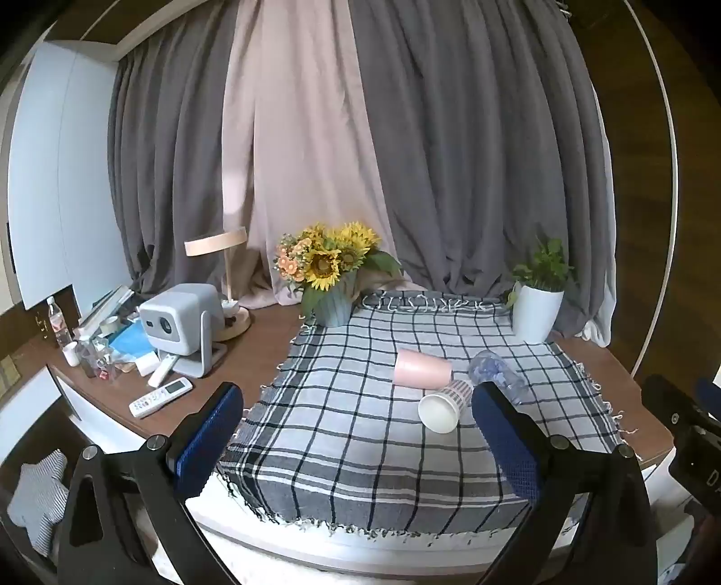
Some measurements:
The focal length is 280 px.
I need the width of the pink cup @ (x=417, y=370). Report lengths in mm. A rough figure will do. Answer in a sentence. A grasp on the pink cup @ (x=417, y=370) requires a jaw opening of about 65 millimeters.
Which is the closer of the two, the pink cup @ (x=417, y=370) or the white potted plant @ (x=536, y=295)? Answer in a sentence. When the pink cup @ (x=417, y=370) and the white potted plant @ (x=536, y=295) are compared by distance to the camera, the closer is the pink cup.
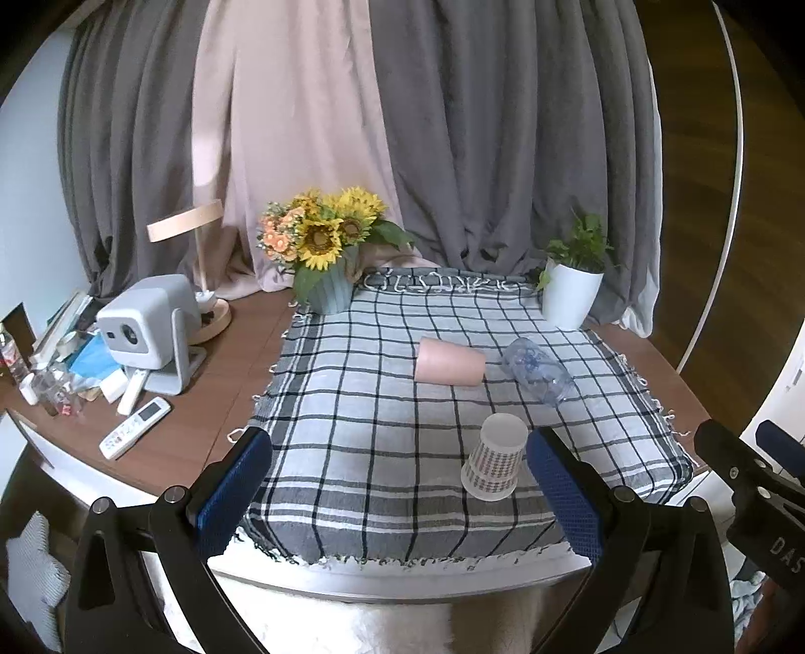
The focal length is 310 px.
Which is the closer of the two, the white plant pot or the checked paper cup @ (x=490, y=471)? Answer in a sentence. When the white plant pot and the checked paper cup @ (x=490, y=471) are compared by distance to the camera, the closer is the checked paper cup.
